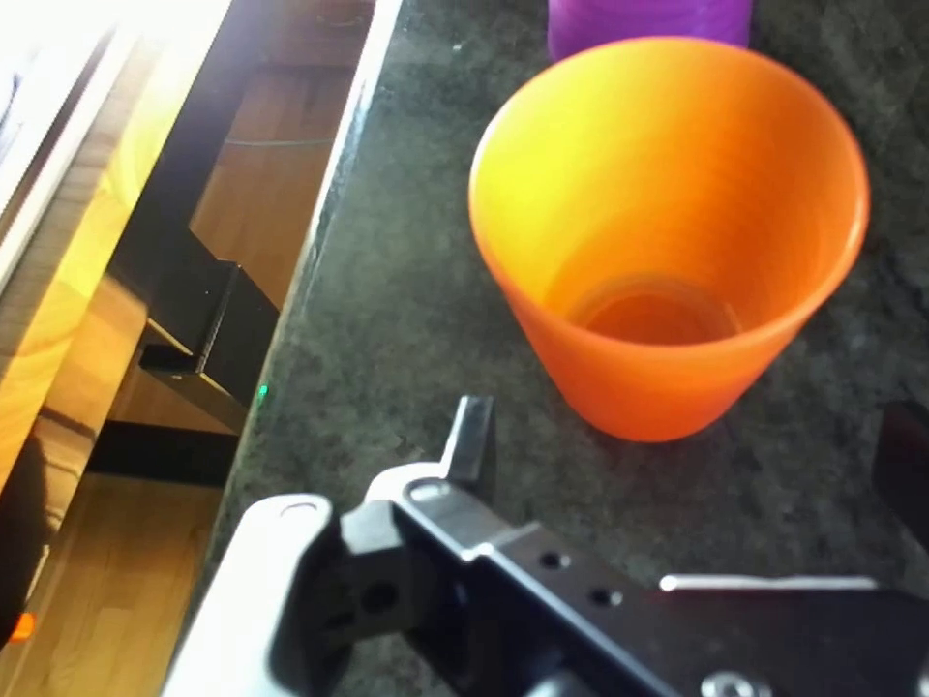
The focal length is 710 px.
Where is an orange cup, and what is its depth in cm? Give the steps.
Position in the image: (652, 387)
Opposite edges: (512, 310), (798, 76)
Size in the image = sqrt((798 - 512)^2 + (310 - 76)^2) = 370 px
True size: about 7.7 cm
Depth = focal length * true size / size in the image = 710 * 7.7 / 370 = 14.8 cm
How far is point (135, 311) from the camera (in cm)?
46.3
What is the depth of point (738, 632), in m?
0.084
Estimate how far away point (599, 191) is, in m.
0.186
